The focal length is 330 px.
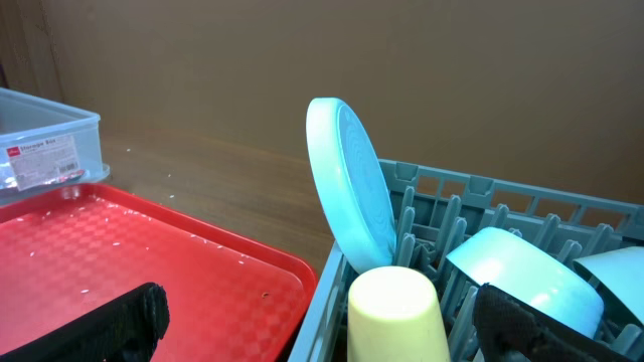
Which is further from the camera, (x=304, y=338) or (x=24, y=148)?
(x=24, y=148)

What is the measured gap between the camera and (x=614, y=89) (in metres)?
0.462

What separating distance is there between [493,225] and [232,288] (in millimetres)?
319

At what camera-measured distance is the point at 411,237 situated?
0.954ft

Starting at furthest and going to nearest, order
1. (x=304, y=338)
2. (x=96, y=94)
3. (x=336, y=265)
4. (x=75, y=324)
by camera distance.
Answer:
(x=96, y=94) → (x=336, y=265) → (x=304, y=338) → (x=75, y=324)

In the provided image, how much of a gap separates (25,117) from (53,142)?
0.229m

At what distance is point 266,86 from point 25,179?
1.309 feet

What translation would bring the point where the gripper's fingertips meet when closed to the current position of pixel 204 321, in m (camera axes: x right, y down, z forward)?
(-0.105, 0.096, 0.205)

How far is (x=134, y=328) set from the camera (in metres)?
0.079

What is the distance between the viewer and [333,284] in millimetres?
229

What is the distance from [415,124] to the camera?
1.880 ft

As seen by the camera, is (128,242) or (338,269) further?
(128,242)

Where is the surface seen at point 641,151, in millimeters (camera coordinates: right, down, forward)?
(476, -42, 478)

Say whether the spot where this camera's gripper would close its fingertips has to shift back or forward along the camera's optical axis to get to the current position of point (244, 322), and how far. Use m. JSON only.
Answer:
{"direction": "forward", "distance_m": 0.209}

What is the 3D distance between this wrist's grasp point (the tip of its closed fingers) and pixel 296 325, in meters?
0.233

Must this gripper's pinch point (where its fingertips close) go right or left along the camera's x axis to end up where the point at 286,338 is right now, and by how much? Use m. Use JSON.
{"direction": "left", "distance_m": 0.029}

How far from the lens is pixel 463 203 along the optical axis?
1.398ft

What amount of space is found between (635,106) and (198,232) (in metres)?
0.628

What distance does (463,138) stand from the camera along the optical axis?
1.822ft

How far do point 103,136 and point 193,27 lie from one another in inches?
11.97

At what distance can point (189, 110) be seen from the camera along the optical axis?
0.727 m

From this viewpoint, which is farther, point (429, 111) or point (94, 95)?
point (94, 95)

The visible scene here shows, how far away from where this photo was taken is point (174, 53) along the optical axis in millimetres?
682

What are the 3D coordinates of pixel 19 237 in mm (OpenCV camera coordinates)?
(-348, 68, 376)

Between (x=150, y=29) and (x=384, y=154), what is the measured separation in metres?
0.551

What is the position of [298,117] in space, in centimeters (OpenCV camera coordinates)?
(-4.1, -12.3, 64.4)

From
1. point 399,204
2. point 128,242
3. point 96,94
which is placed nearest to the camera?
point 128,242
